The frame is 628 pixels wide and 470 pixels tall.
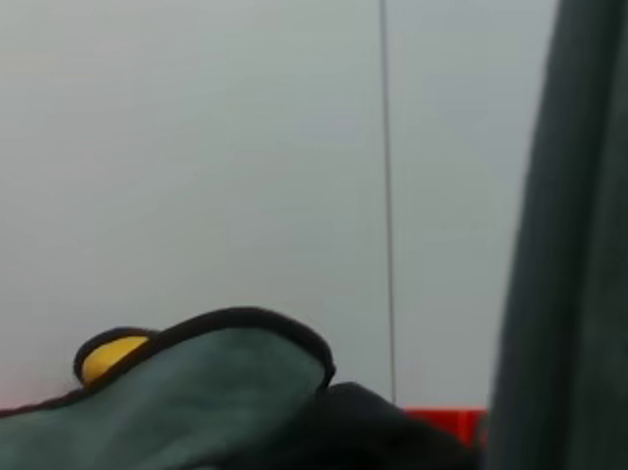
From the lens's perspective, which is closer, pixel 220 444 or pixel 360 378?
pixel 220 444

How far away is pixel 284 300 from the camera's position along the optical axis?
557 millimetres

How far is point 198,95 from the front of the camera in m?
0.546

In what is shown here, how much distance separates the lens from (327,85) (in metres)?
0.587

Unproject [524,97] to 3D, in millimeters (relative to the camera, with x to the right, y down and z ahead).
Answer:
(111, -73, 658)

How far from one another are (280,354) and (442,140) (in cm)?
21.0

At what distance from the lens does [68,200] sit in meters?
0.504

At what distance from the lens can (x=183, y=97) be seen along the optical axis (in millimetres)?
542

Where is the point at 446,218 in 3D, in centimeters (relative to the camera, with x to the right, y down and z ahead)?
(6.6, -0.8, 62.0)

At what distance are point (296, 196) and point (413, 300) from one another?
8.2 cm

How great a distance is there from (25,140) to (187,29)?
3.65 inches

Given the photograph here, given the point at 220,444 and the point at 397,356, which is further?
the point at 397,356

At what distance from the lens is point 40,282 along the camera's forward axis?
0.492 meters

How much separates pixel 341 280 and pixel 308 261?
0.066 ft

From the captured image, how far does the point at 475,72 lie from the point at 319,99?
0.102 meters

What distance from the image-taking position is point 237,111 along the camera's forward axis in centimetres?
55.6

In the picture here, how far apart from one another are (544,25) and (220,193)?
226 mm

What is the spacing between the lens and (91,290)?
0.504 metres

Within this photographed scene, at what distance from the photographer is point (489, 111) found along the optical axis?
2.120 feet

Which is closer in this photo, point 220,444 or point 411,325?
point 220,444

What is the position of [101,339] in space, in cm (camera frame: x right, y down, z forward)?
(-8.2, 4.0, 48.2)
